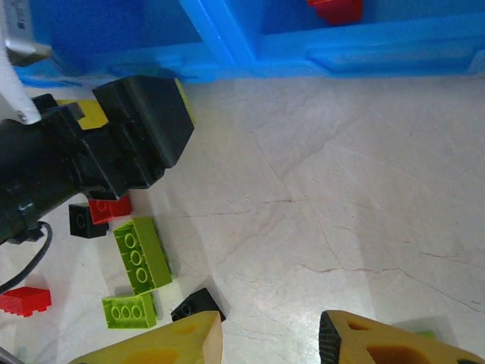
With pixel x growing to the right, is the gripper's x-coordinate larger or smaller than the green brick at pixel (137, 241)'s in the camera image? Larger.
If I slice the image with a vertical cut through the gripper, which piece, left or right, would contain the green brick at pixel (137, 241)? Left.
